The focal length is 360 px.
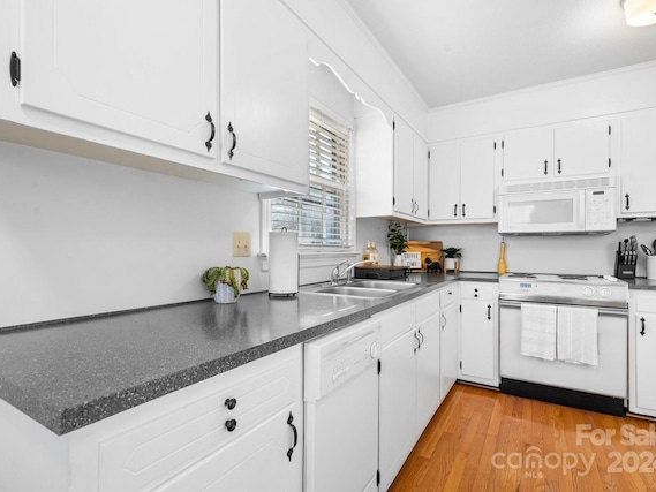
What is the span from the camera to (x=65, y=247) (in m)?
1.11

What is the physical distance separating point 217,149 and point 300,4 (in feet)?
2.99

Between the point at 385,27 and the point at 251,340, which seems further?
the point at 385,27

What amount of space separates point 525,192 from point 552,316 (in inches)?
41.1

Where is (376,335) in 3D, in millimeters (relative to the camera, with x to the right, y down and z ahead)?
(202, 375, 1492)

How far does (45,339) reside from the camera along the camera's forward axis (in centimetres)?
92

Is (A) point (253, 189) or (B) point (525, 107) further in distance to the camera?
(B) point (525, 107)

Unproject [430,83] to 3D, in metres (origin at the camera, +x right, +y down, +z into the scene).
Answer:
(0.87, -1.38, 3.04)

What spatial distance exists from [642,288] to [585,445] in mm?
1123

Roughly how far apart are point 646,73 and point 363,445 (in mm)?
3418

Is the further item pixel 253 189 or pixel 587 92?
pixel 587 92

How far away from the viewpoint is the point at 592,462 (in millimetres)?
1994

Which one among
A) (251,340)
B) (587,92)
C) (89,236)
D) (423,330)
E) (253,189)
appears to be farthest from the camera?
(587,92)

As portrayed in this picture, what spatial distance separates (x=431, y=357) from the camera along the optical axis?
2.35 meters

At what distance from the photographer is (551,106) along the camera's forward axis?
10.1 ft

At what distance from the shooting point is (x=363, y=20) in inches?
85.5

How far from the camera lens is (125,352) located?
2.73 feet

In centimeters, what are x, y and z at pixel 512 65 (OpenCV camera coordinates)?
(142, -139, 275)

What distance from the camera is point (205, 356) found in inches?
31.4

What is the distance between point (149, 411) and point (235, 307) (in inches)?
31.9

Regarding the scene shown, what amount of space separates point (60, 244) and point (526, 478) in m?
2.33

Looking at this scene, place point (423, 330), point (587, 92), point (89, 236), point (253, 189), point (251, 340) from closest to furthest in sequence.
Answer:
point (251, 340), point (89, 236), point (253, 189), point (423, 330), point (587, 92)

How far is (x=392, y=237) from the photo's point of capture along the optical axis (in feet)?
10.9
